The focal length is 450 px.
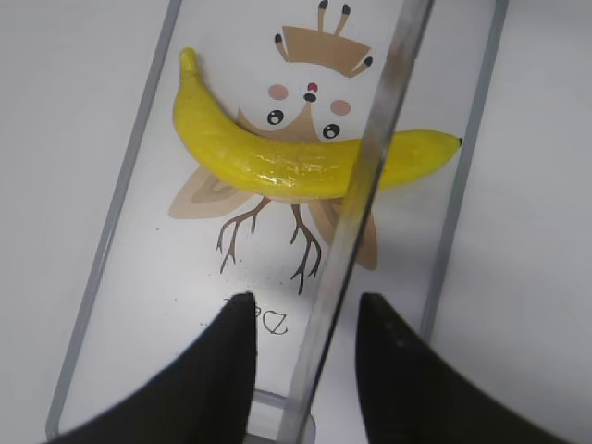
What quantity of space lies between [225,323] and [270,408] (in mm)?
222

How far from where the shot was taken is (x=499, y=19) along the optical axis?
30.9cm

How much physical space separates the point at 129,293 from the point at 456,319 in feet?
0.703

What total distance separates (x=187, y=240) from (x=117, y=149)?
77 mm

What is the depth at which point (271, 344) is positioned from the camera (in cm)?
29.5

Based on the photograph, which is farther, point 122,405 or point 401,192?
point 401,192

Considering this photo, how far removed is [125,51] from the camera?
31.0 cm

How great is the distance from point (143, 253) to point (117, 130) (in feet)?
0.277

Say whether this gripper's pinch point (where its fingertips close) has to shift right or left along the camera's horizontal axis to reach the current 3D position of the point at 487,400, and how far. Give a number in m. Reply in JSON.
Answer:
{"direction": "right", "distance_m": 0.028}

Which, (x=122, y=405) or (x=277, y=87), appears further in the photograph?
(x=277, y=87)

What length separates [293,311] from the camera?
0.972 feet

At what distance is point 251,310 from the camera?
0.353ft

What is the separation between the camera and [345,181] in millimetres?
265

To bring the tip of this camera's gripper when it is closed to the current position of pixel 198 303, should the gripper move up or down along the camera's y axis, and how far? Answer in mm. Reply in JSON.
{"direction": "down", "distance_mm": 31}

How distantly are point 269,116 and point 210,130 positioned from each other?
48 mm

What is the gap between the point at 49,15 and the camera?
31.2 cm

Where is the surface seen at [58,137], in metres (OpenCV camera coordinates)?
(-0.161, -0.047, 0.307)

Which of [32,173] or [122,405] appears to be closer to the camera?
[122,405]

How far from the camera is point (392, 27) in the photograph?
30.7cm

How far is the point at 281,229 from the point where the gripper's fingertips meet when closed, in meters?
0.180

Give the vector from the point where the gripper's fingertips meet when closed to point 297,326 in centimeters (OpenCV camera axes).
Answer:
(-0.3, 4.5, 17.6)

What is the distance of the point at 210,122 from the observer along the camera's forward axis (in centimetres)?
27.3

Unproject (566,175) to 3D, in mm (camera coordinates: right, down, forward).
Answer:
(178, -21, 304)

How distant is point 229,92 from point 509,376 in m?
0.260

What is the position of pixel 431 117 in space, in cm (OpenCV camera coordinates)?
(8.8, -5.9, 30.3)
